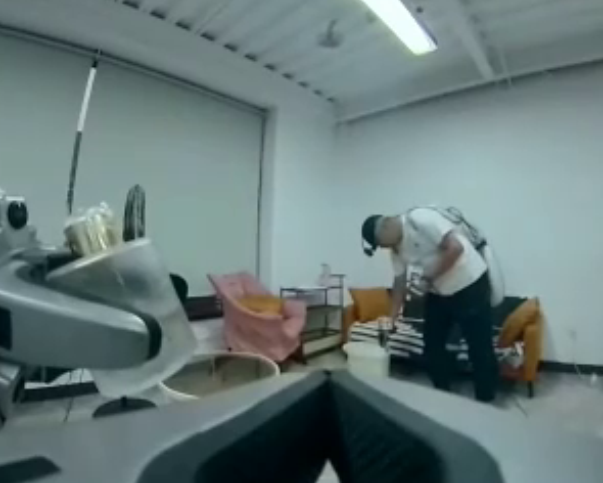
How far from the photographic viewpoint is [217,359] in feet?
5.95

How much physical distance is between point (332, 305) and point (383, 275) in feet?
2.26

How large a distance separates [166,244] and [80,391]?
4.463ft

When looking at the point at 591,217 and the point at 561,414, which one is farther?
the point at 591,217

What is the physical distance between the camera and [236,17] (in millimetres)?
2200

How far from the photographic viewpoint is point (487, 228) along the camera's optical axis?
2.62 metres

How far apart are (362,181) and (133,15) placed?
2.90 m

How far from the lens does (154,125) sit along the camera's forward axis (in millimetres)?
2555

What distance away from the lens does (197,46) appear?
246.0 cm

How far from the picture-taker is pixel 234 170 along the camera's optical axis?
3.13 metres

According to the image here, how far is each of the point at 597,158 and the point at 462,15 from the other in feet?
5.57

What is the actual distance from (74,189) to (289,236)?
205.3 cm

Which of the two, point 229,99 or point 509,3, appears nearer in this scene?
point 509,3

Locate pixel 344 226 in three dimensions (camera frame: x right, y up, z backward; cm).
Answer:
(53.0, 18.8, -377.3)

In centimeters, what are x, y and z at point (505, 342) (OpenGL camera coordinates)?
(146.4, -76.4, -191.5)

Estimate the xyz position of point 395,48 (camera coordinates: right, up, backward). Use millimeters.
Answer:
(860, 1822, -2491)

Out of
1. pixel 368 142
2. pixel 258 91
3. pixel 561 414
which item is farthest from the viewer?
pixel 368 142

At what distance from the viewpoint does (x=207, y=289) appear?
9.603 ft

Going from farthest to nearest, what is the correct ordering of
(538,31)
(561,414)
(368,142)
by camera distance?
(368,142) → (538,31) → (561,414)

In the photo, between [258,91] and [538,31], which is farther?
[258,91]

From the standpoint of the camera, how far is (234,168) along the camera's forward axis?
10.280 ft

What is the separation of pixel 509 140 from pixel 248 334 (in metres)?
2.92

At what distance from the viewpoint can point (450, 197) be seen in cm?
288.3
